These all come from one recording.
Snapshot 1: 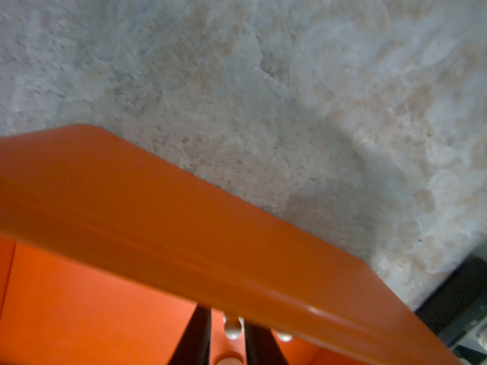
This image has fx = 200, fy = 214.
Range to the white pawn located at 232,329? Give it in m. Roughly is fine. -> ~0.09 meters
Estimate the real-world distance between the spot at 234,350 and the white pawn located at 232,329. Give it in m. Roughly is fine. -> ~0.05 meters
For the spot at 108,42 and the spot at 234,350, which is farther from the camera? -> the spot at 234,350
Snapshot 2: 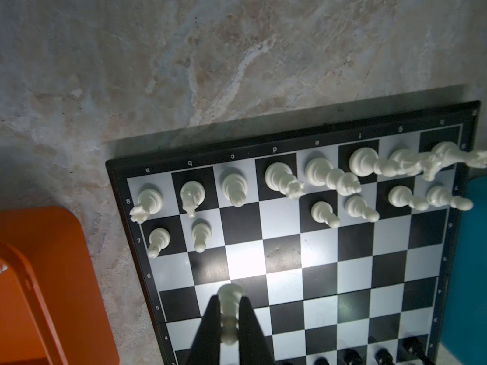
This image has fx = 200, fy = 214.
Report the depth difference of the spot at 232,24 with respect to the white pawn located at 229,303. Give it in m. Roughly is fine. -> ~0.05 meters
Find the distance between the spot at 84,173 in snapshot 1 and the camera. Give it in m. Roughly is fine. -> ~0.05 meters
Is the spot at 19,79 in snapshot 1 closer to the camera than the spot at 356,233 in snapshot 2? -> yes
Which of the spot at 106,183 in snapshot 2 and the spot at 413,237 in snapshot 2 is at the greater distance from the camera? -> the spot at 413,237 in snapshot 2
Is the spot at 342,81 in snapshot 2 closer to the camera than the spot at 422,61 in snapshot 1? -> no
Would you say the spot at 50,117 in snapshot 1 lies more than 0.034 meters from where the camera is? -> yes
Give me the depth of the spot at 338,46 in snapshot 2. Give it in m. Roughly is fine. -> ~0.16 meters
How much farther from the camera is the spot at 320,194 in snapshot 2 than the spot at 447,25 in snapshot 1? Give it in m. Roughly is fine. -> 0.08 meters
